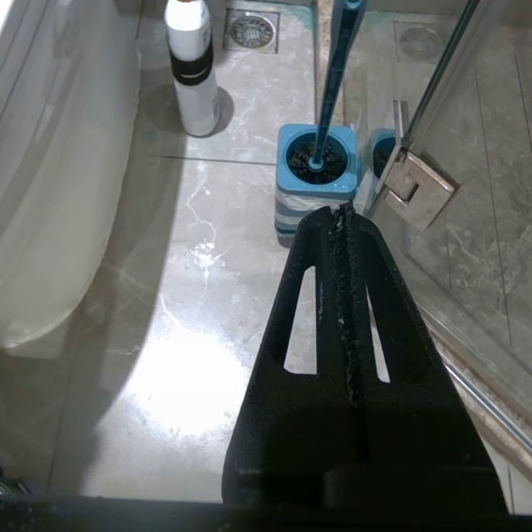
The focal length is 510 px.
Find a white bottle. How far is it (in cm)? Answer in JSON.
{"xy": [191, 52], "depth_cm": 67.0}
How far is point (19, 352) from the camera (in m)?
0.695
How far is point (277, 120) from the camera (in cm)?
85.4
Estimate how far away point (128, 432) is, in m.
0.663
